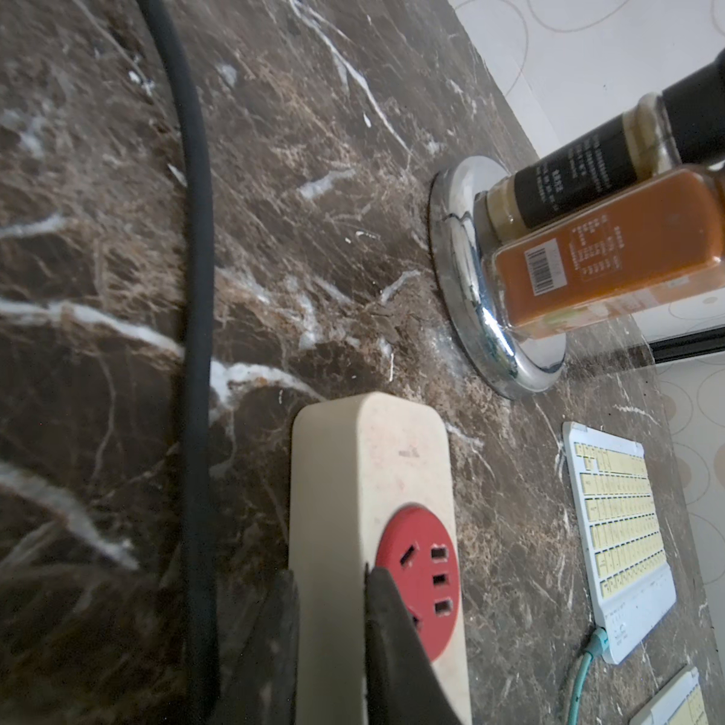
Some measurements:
- the orange spice jar at <632, 252> vertical alignment error from the gripper's centerline, hand camera: Up 2.0 inches
- jaw tips to the orange spice jar at <632, 252> forward along the tool axis: 4.2 inches
- required lateral move for the orange spice jar at <632, 252>: Right
